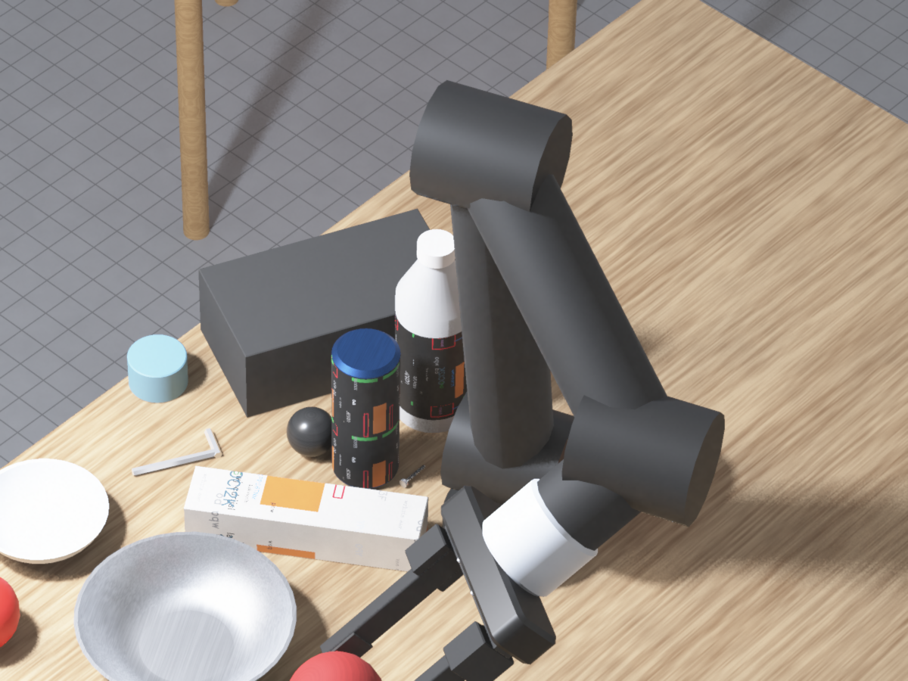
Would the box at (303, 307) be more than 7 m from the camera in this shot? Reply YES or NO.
NO.
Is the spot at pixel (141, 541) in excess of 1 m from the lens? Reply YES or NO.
YES.
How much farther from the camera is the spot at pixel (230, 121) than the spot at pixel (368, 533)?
Approximately 1.37 m.
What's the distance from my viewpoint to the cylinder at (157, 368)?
Approximately 3.26 m.
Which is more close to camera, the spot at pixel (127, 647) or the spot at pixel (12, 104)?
The spot at pixel (127, 647).
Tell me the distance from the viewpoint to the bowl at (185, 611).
Approximately 3.12 m.
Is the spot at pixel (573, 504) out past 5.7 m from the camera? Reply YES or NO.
NO.
